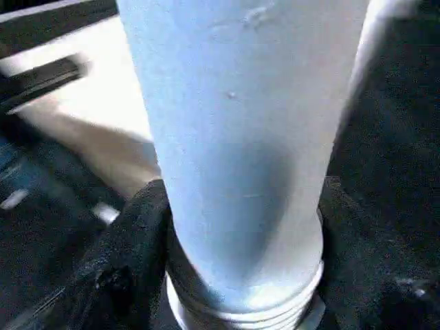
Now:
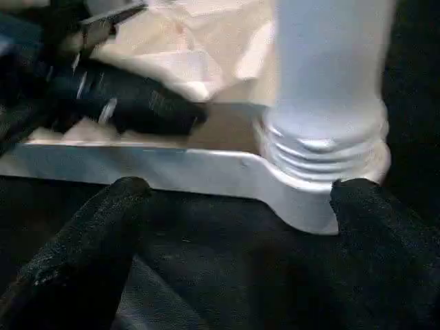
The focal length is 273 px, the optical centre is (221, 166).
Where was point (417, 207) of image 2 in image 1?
out of view
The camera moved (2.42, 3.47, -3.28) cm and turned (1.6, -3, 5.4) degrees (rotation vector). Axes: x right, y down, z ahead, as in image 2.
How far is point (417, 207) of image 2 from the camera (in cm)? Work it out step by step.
Same point in image 1: out of view, so can't triangulate
Depth ~ 16.2 cm
